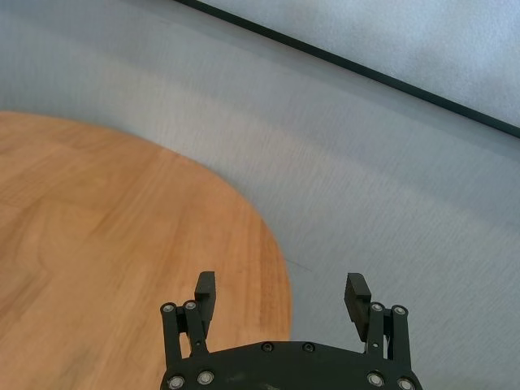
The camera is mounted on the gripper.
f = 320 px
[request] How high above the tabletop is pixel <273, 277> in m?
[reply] 0.000m
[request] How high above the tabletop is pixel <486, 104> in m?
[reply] 0.258m
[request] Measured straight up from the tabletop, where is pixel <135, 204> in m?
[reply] 0.000m
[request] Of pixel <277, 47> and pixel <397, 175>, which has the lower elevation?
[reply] Pixel <397, 175>
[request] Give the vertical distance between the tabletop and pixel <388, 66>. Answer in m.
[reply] 0.259m
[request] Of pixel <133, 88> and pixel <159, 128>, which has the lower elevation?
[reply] Pixel <159, 128>
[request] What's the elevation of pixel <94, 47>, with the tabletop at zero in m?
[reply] 0.123m
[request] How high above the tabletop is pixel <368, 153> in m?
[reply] 0.133m
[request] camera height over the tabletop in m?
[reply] 0.252m
